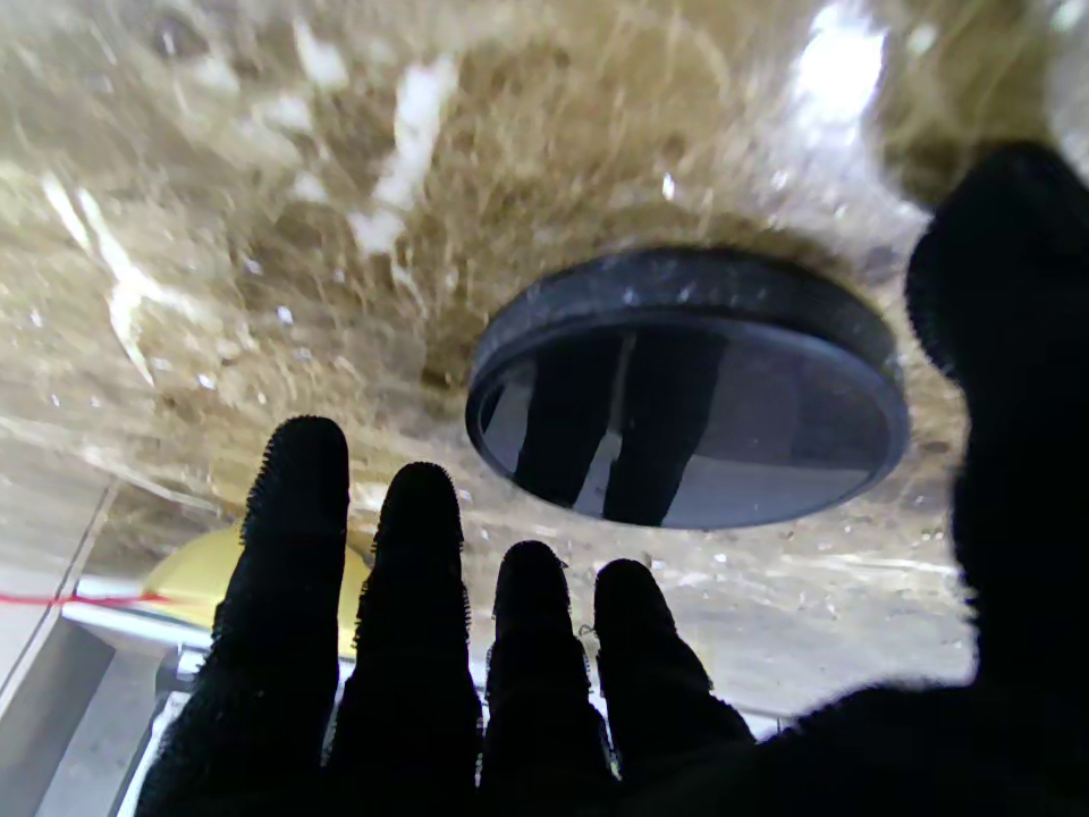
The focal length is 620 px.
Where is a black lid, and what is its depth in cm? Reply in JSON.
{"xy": [686, 385], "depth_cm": 10.9}
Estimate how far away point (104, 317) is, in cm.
14.6
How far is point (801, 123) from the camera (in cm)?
8.1
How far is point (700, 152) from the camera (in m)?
0.087
